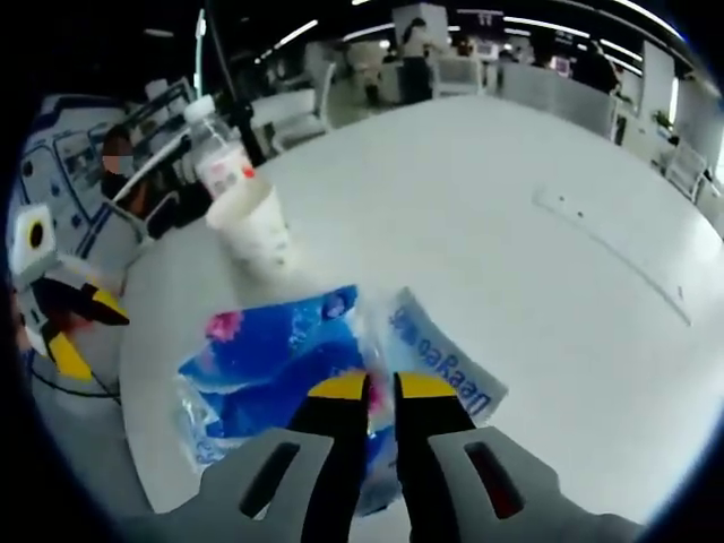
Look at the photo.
1. The cup @ (x=255, y=232) — depth? Reply in plain English.
The depth is 16.3 centimeters.
2. The pack @ (x=283, y=362) — depth? Reply in plain English.
The depth is 14.0 centimeters.
3. The spot at pixel (x=172, y=321) — depth? Reply in plain English.
The depth is 20.0 centimeters.
